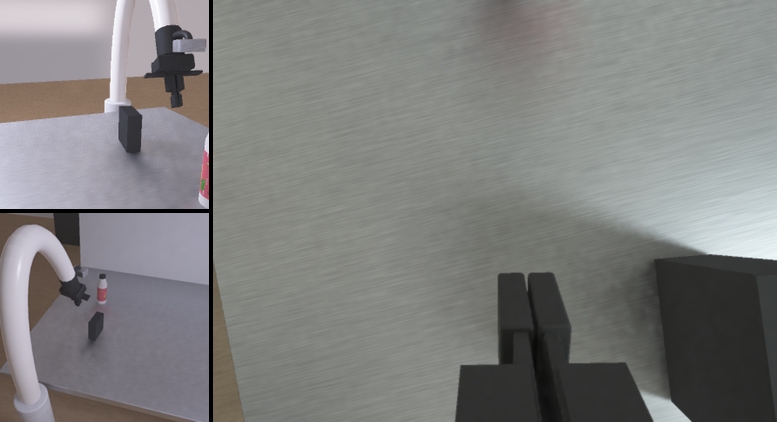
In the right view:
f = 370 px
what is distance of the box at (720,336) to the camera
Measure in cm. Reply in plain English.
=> I'd say 14.4 centimeters.
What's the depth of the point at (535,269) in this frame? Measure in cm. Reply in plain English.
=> The point at (535,269) sits about 20.4 centimeters away.
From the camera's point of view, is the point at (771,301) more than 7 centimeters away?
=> Yep
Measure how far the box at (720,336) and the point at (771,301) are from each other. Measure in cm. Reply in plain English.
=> Approximately 3.1 centimeters.
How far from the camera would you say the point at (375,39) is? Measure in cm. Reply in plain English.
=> Somewhere near 21.5 centimeters.
